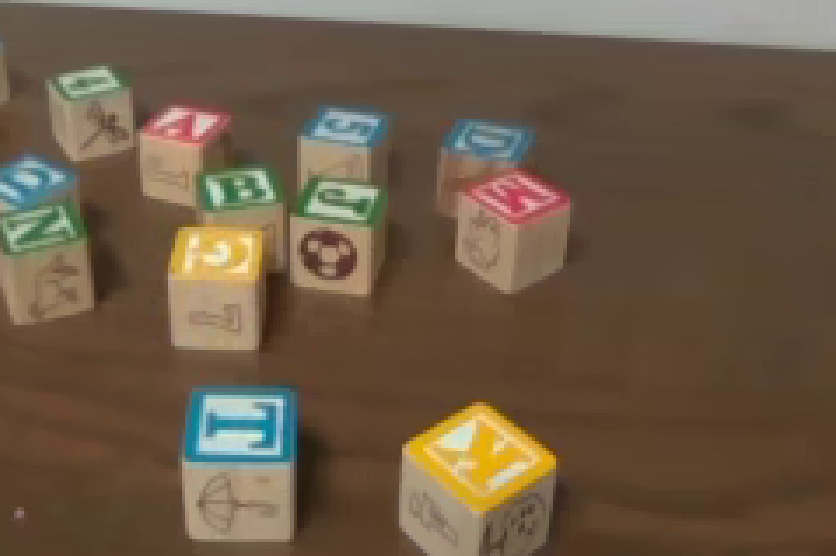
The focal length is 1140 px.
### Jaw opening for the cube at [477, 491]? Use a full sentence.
Measured across, the cube at [477, 491] comes to 45mm.

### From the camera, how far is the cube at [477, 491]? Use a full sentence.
In this image, the depth of the cube at [477, 491] is roughly 290mm.

